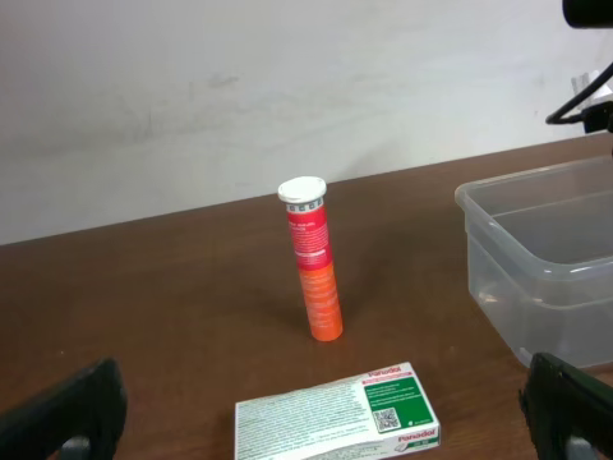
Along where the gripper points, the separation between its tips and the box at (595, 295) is 132 mm.
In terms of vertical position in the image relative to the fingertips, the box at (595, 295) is further up.
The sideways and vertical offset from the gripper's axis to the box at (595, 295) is 159 mm to the right and 70 mm down.
